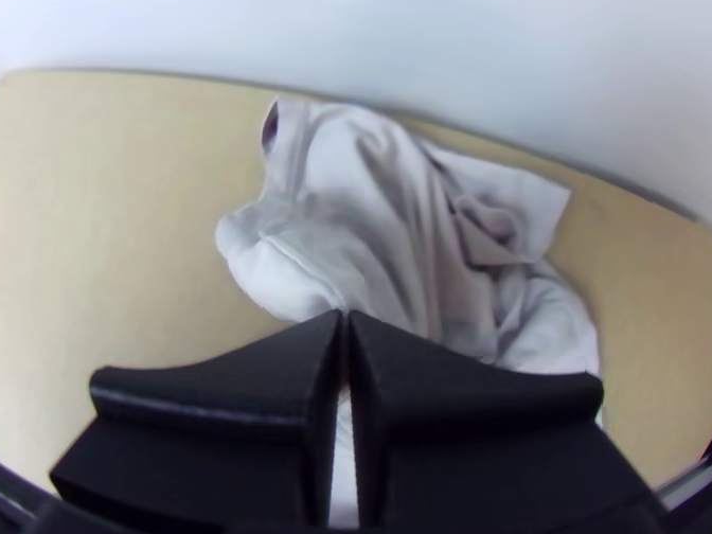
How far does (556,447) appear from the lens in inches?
1.60

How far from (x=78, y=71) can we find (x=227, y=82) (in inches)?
9.05

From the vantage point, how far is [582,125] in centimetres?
32.3

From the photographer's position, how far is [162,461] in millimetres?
37

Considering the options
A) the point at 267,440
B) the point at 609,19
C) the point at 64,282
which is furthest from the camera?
the point at 64,282

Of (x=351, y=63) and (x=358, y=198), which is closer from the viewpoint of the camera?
(x=358, y=198)

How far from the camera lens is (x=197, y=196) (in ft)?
0.967

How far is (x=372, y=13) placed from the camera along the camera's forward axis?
255 millimetres

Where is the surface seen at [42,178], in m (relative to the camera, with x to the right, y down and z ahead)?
(-0.345, -0.085, 0.281)

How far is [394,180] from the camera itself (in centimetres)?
25.4

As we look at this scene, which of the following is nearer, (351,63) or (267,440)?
(267,440)

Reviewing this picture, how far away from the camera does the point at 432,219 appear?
0.251 m

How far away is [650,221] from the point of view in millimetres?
339

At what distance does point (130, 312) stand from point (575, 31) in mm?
443

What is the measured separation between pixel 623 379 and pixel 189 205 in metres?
0.446

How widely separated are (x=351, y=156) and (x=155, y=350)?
0.213 meters

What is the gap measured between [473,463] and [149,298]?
0.288 meters

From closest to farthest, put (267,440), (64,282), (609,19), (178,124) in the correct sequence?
(267,440) < (609,19) < (64,282) < (178,124)

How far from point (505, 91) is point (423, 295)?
23.5 centimetres

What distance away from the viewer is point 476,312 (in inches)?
9.44

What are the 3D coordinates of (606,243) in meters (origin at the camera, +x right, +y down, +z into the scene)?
(0.268, -0.017, 0.322)

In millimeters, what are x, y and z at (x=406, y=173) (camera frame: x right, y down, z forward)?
(37, -68, 258)

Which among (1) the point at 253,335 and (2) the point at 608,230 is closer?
(1) the point at 253,335
